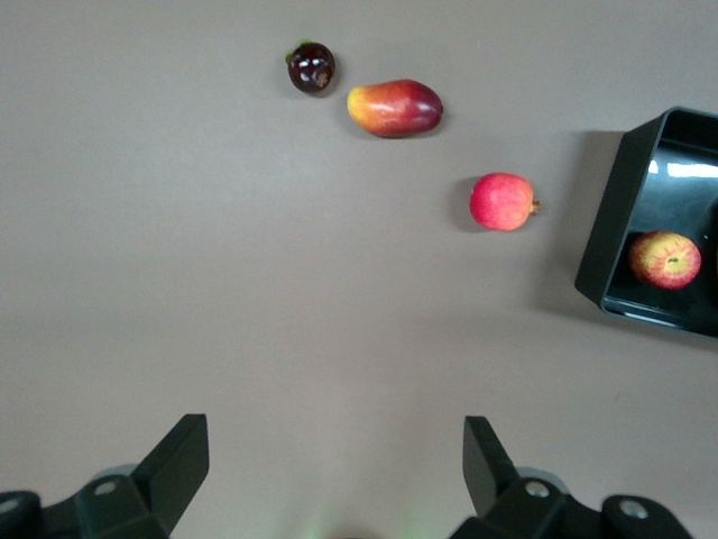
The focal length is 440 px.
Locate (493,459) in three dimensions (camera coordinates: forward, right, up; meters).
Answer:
(0.120, 0.036, -0.052)

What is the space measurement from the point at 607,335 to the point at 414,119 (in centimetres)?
40.8

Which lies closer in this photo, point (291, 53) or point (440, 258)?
point (291, 53)

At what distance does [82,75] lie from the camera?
609mm

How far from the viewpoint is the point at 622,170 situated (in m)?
0.549

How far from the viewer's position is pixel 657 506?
0.317ft

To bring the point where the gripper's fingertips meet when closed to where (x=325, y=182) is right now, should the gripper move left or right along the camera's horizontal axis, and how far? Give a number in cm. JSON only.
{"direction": "left", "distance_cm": 4.1}

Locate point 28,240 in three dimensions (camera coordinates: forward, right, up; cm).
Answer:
(65.5, -50.8, 5.1)

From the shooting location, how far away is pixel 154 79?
603mm

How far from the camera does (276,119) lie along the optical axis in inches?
23.69

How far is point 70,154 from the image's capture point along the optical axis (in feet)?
2.063

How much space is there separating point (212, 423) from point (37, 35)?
0.615 m

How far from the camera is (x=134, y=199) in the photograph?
63.4 cm

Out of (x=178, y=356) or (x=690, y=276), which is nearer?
(x=690, y=276)

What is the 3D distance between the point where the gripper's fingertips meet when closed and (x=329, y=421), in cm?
53.5

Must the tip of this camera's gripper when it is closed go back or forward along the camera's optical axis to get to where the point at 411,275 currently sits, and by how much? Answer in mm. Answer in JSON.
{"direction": "forward", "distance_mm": 460}

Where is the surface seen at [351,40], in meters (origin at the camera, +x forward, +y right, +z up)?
(0.578, -0.015, 0.312)

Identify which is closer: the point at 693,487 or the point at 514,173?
the point at 514,173

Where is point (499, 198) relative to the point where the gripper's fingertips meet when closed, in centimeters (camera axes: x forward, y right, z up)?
(36.5, 17.8, 15.5)

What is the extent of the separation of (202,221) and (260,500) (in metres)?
0.454

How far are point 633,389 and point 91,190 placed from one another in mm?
846

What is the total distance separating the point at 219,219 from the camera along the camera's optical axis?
630 millimetres

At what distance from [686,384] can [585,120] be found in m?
0.405

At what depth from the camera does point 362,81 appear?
585 millimetres

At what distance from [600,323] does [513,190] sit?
25.0 centimetres
